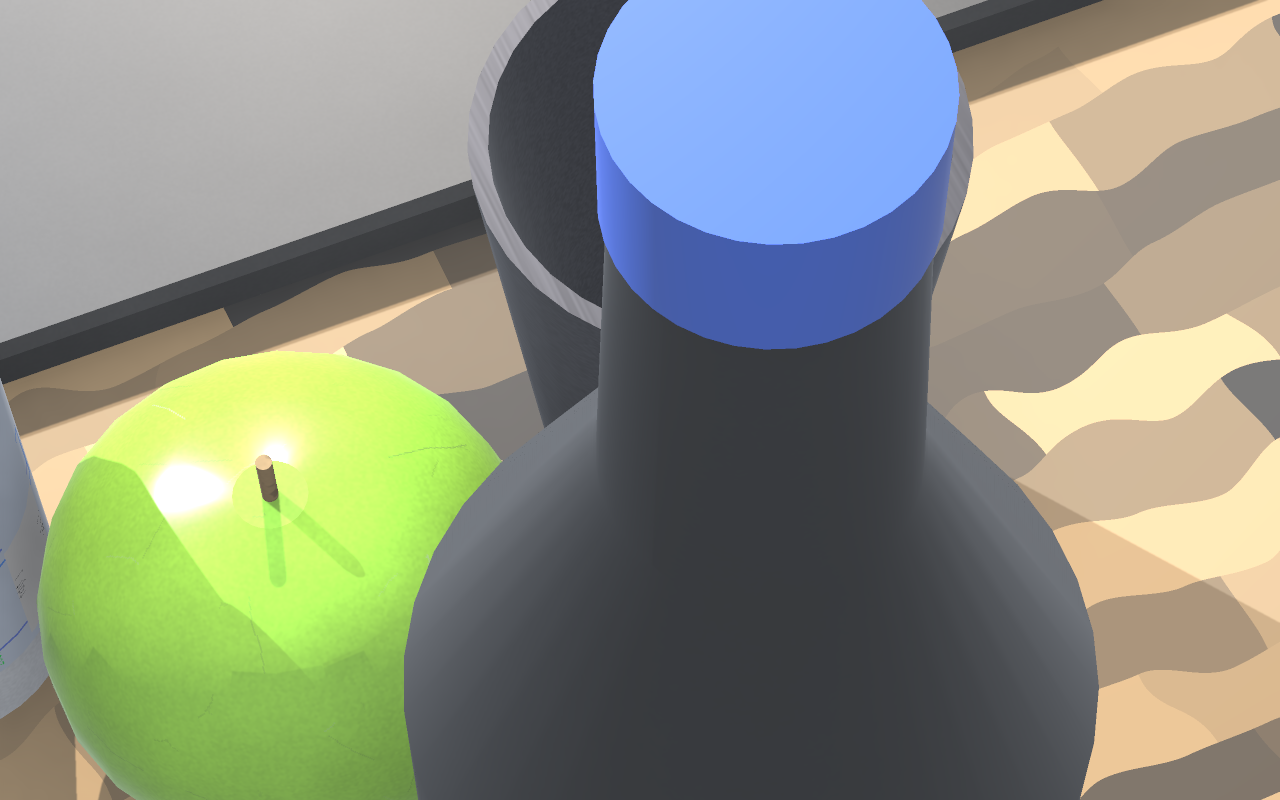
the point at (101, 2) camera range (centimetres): 65.7
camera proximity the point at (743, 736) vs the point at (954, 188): point at (743, 736)
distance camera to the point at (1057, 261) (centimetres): 64.3
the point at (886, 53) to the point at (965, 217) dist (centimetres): 34.7
